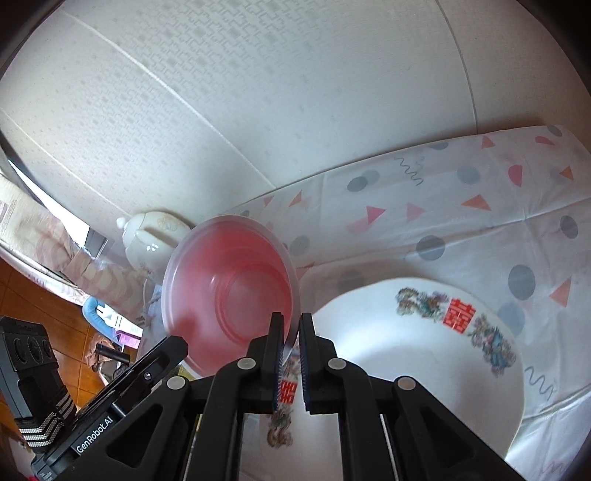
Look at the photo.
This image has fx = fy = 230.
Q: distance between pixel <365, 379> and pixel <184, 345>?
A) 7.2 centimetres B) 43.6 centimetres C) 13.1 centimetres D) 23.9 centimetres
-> C
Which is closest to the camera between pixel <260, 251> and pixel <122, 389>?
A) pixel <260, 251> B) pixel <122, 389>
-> B
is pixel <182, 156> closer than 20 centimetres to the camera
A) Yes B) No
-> B
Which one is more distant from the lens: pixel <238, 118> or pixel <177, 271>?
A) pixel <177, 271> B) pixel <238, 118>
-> B
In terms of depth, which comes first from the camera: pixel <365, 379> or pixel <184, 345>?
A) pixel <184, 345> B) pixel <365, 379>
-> B
